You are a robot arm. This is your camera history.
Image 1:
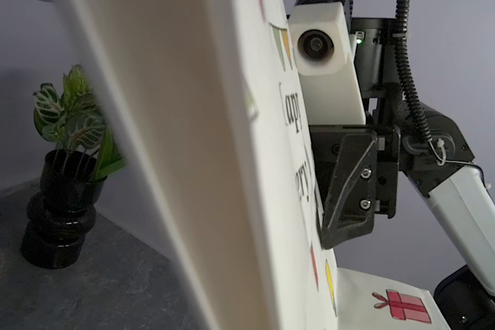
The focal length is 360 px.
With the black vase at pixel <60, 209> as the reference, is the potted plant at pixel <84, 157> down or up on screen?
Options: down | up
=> up
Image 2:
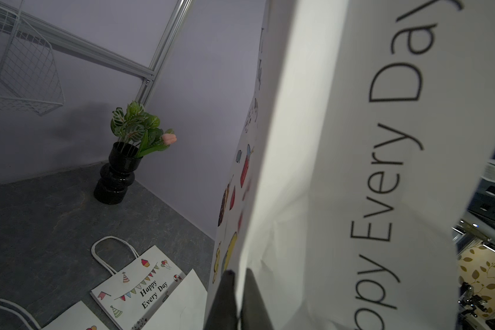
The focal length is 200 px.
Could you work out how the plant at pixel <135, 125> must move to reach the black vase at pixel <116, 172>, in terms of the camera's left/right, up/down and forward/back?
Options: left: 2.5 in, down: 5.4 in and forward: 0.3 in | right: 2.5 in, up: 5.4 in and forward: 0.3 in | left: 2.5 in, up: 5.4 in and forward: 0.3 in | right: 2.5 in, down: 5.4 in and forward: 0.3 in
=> left: 2.5 in, down: 5.4 in and forward: 0.3 in
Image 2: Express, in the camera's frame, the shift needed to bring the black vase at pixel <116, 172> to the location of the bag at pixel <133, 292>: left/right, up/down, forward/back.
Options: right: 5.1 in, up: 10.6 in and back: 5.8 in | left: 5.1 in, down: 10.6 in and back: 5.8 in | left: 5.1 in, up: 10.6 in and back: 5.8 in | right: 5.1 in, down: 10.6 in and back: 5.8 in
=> right: 5.1 in, down: 10.6 in and back: 5.8 in
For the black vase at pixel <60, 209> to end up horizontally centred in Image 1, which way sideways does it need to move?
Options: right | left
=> right
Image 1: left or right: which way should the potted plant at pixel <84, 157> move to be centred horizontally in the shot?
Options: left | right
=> right
